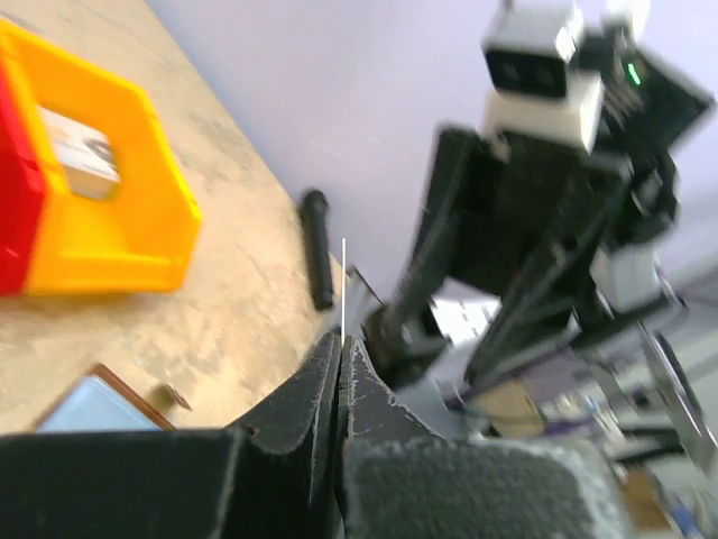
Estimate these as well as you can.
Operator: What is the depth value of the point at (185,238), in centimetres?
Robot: 35.2
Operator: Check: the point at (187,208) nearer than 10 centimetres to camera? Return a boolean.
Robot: false
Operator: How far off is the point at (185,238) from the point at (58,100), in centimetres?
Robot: 14.7
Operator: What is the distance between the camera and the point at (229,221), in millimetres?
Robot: 540
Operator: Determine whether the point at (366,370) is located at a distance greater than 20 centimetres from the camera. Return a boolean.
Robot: false
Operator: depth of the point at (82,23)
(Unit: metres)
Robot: 0.503
